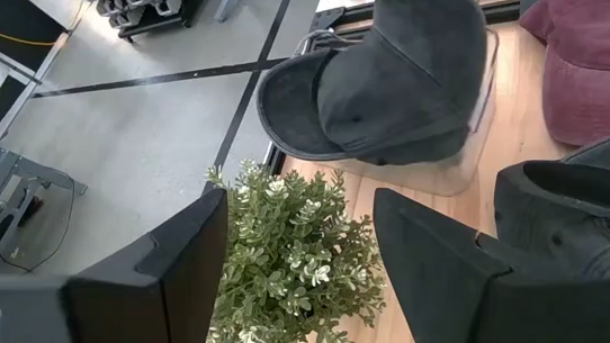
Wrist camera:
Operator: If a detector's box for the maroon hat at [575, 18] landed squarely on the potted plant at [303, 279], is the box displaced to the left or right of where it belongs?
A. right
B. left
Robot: B
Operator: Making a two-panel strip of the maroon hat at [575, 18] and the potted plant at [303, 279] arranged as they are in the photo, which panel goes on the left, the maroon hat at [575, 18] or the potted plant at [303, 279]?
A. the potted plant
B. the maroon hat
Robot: A
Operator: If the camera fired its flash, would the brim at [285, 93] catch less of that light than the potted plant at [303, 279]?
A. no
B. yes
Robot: B
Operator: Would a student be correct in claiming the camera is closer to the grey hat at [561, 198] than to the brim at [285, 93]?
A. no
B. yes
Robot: B
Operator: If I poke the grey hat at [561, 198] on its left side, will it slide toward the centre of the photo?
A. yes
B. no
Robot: B
